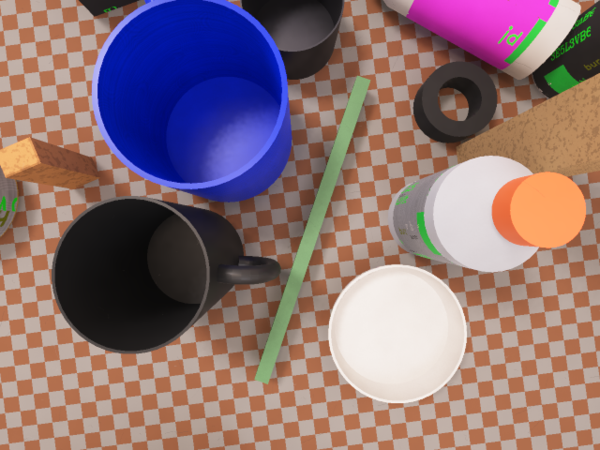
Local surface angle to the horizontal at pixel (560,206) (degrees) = 0
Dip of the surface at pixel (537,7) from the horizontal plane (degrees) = 7
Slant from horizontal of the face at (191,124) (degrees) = 0
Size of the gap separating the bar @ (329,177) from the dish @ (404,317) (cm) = 2.7
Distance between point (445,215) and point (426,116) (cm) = 10.9
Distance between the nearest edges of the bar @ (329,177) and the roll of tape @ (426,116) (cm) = 3.8
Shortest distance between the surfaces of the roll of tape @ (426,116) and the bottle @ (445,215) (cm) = 3.0
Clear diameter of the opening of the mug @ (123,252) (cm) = 7.3
